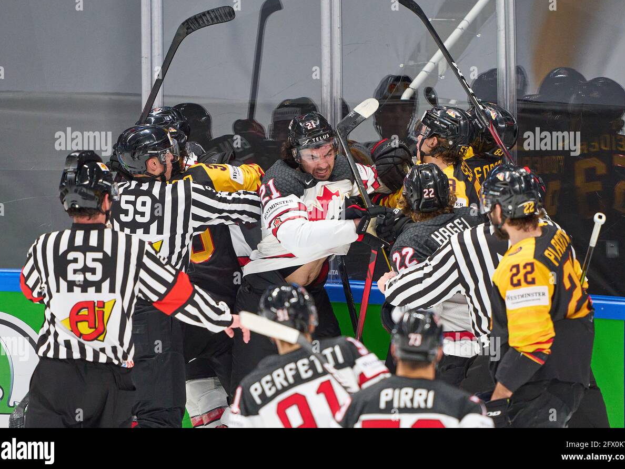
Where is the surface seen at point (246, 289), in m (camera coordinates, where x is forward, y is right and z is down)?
(7.29, -0.30, 0.25)

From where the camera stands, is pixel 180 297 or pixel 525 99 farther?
pixel 525 99

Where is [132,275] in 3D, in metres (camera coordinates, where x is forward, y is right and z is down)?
(5.34, -0.60, 0.14)

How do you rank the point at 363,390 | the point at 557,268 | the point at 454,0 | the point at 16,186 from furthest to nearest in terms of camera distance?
the point at 16,186, the point at 454,0, the point at 557,268, the point at 363,390

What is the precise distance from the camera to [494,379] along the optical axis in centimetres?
534

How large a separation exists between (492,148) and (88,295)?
2.86 m

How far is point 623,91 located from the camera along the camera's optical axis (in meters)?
7.48

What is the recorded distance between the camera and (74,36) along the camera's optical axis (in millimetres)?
9519

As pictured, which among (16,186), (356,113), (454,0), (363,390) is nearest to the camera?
(363,390)

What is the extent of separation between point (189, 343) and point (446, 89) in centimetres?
204

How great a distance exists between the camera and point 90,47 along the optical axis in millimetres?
9472

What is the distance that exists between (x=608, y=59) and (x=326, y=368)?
3.68 meters

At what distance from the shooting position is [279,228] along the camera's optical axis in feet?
21.3

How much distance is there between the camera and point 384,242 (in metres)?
6.61

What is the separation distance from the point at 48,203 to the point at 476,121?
3.55 m

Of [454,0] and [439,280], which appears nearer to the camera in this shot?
[439,280]

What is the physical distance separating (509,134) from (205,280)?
158 centimetres

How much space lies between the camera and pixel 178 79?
359 inches

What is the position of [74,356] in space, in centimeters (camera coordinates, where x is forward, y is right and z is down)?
(527, -79, 40)

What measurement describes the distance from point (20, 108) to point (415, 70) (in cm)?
267

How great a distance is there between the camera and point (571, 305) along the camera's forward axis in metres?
5.04

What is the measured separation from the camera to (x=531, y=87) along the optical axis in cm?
800

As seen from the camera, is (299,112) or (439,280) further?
(299,112)
